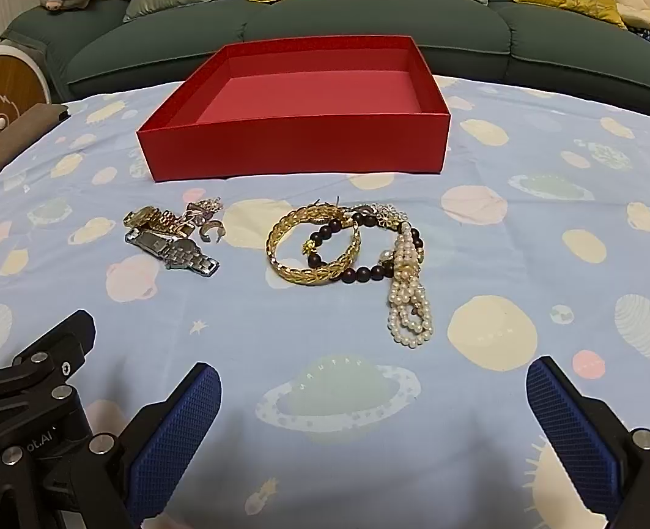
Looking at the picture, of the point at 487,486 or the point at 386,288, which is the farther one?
the point at 386,288

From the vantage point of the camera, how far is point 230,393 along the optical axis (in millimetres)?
169

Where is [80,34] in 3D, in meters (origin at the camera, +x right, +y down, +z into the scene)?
(-0.925, -0.805, 0.961)

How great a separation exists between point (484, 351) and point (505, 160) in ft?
0.609

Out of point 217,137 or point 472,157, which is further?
point 472,157

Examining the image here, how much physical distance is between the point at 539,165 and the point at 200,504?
334 mm

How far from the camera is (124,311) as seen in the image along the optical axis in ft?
0.676

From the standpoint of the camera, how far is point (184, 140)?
0.264 meters

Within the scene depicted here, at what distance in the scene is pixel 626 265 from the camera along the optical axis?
0.194 metres

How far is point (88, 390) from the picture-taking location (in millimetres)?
171

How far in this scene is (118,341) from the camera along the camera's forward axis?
192 millimetres

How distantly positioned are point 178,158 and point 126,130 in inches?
6.77

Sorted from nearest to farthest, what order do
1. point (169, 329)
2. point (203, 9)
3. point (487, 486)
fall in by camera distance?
point (487, 486)
point (169, 329)
point (203, 9)

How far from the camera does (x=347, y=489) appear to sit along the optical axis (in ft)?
0.445

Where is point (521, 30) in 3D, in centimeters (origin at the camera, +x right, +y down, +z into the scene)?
(49.2, -60.6, 73.7)

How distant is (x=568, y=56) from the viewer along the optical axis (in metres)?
0.708

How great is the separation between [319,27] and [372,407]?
935mm

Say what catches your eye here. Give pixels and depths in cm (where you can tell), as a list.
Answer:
- silver watch (175,250): 23.2 cm
- dark bead bracelet (364,271)
- gold bangle (277,262)
- gold watch (150,220): 25.2 cm
- pearl strand (408,307)
- empty red box (297,149): 26.7 cm
